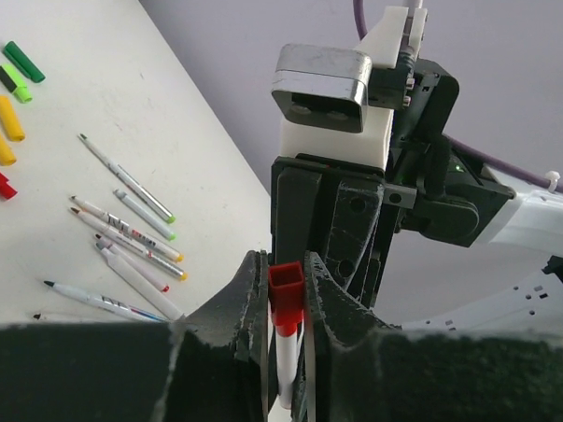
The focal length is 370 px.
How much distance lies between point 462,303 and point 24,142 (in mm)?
779

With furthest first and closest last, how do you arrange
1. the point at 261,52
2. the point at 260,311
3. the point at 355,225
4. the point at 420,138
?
1. the point at 261,52
2. the point at 420,138
3. the point at 355,225
4. the point at 260,311

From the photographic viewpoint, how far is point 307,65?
15.5cm

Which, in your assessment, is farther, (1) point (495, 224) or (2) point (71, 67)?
(2) point (71, 67)

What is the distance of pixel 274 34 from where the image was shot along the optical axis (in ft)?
2.293

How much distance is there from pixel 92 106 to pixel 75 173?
11.4 cm

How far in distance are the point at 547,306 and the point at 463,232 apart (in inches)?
8.03

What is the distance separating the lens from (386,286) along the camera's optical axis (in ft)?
2.566

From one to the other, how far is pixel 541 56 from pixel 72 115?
2.262 feet

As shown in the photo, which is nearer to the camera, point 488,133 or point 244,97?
point 488,133

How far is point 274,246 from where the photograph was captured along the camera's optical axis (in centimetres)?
20.0

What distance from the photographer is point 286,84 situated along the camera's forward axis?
15.5 centimetres

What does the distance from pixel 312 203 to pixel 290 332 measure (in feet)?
0.214

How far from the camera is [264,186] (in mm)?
767

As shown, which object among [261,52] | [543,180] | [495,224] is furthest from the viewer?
[261,52]

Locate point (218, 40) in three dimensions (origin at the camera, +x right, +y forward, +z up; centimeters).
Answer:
(-12.4, 72.8, 33.7)

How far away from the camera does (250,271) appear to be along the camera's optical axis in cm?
11.6

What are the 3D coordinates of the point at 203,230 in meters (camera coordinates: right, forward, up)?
(-0.104, 0.490, -0.026)

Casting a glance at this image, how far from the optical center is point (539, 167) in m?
0.618

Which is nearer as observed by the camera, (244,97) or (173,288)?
(173,288)

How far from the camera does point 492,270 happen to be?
71.1 cm

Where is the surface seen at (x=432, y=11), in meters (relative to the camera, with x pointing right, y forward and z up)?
(0.256, 0.612, 0.337)

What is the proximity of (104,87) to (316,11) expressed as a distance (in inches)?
16.10
